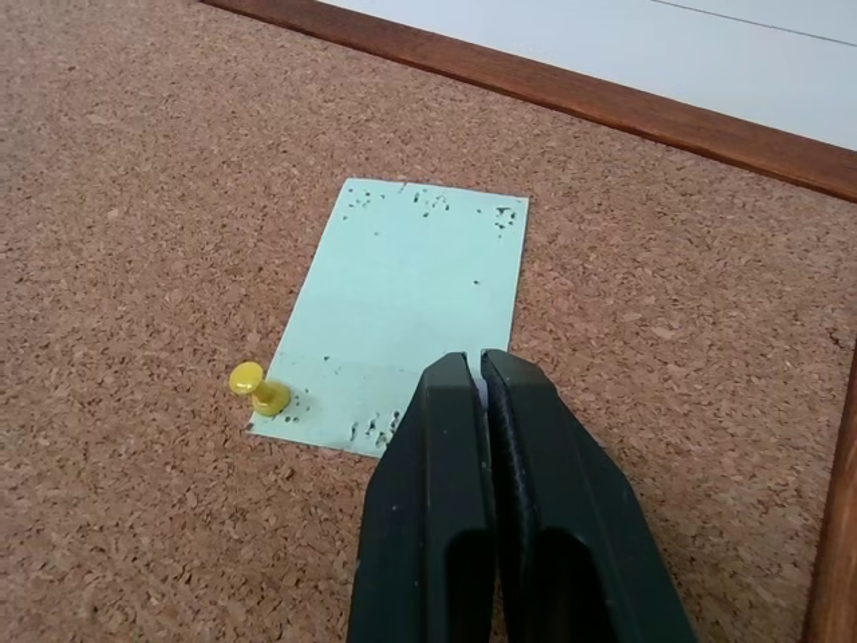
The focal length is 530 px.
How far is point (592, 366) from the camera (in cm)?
11.5
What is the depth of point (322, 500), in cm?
10.1
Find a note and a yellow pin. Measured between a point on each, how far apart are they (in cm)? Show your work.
Note: at (402, 310), depth ≈ 12.5 cm
Yellow pin: at (259, 389), depth ≈ 10.3 cm
Difference across the image ≈ 3.2 cm
Depth difference = 12.5 - 10.3 = 2.2 cm
Straight-line distance = √(difference across the image² + depth difference²) = √(3.2² + 2.2²) = 3.9 cm
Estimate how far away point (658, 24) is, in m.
0.212
